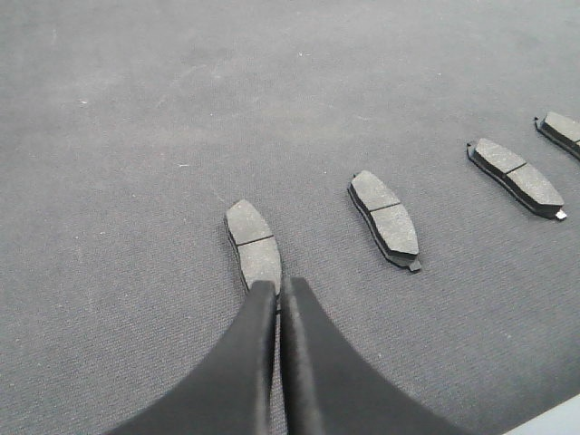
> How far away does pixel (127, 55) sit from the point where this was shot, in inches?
23.3 in
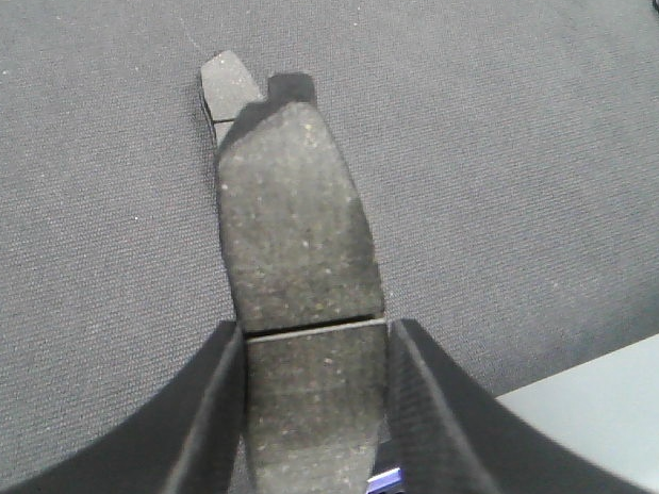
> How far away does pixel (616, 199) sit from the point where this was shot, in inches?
13.6 in
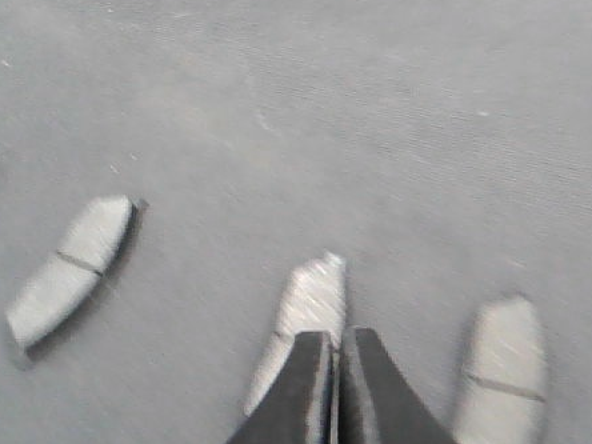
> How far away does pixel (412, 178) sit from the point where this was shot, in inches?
15.7 in
